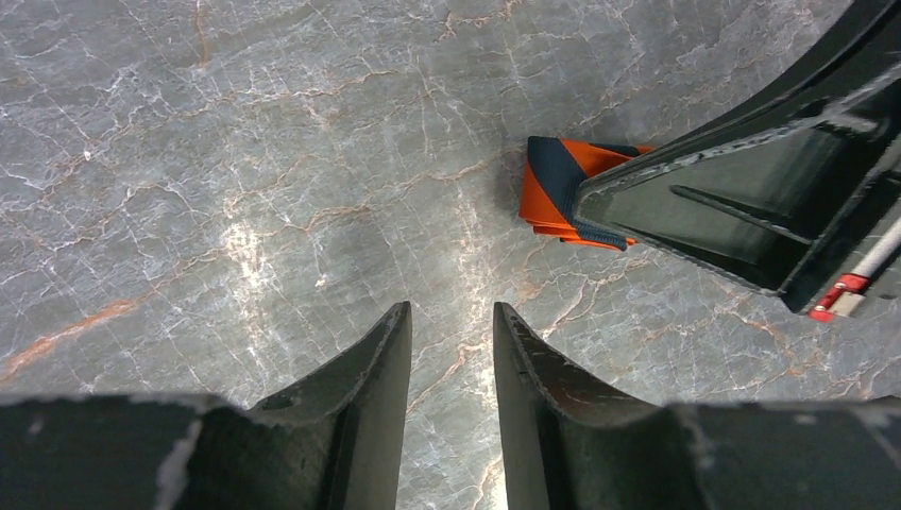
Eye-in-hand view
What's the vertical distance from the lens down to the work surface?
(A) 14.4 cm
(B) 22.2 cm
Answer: (B)
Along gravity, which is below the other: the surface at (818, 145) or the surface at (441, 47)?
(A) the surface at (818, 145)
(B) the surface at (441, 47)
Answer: (B)
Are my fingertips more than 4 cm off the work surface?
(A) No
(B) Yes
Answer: (B)
